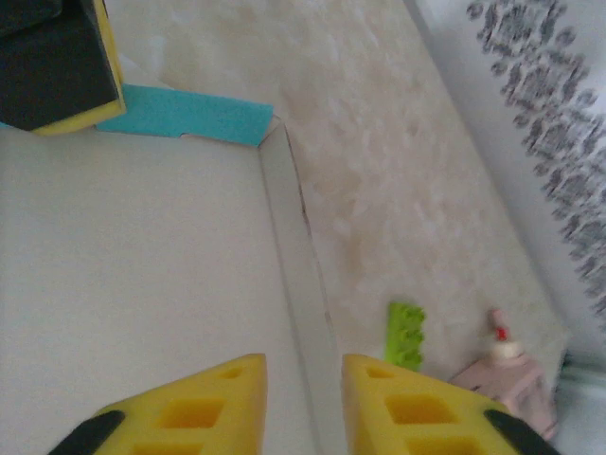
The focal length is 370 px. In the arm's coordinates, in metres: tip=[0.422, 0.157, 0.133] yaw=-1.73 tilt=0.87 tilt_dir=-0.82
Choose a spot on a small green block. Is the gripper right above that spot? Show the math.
Small green block: pixel (404, 317)
Spot straight below the gripper: (164, 338)
Error right in the picture ~ 0.175 m
Error up in the picture ~ 0.009 m
Picture right, in the arm's axes = (cos(yaw), sin(yaw)) = (cos(-1.73), sin(-1.73)) = (-0.159, -0.987)
Picture up, in the arm's axes = (-sin(yaw), cos(yaw)) = (0.987, -0.159)
Move = error right * picture right + error up * picture up = 0.175 * (-0.159, -0.987) + 0.009 * (0.987, -0.159) = (-0.019, -0.174) m
Goal = tip + move = (0.422, 0.157) + (-0.019, -0.174) = (0.403, -0.017) m
Length of the move = sqrt((-0.019)**2 + (-0.174)**2) = 0.175 m
Lined up (within 0.02 m)? 0.175 >= 0.02, so no
